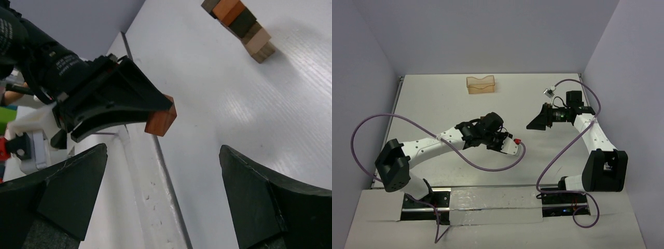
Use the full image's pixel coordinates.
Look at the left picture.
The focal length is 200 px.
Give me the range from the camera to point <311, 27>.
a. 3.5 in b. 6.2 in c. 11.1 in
c
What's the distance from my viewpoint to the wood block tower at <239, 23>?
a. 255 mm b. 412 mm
a
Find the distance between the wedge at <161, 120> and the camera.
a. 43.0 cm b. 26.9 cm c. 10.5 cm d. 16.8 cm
b
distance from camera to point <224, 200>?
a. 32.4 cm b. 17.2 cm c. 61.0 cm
a
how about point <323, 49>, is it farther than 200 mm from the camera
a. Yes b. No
a
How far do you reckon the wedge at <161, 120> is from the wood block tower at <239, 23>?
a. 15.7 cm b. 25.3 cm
a
